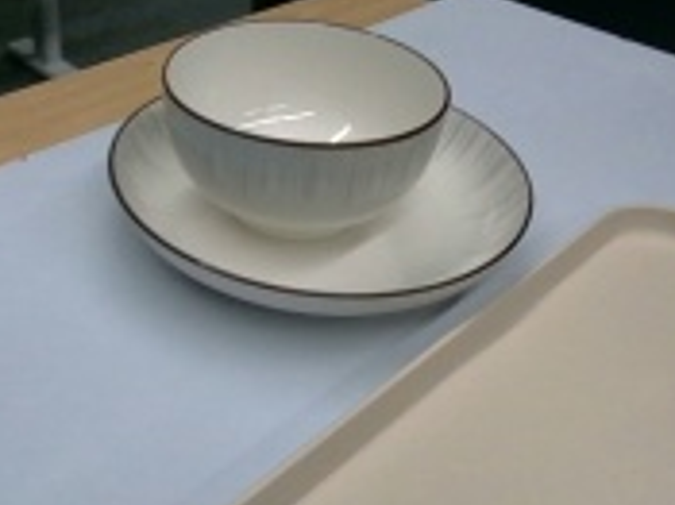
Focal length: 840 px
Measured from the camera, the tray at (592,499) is 27.5 cm away.
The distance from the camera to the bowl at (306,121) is 39.0 cm.
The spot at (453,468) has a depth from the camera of 27.6 cm.
